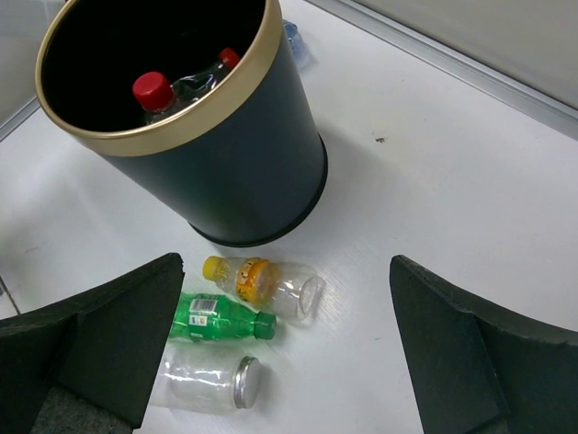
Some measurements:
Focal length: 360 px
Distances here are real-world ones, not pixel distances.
est. distance pixel <366, 196> to pixel <28, 131>: 660 millimetres
distance camera to pixel <288, 306>: 438 millimetres
depth reading for pixel <229, 313>: 421 millimetres
pixel <28, 131> z distance from camera: 704 millimetres
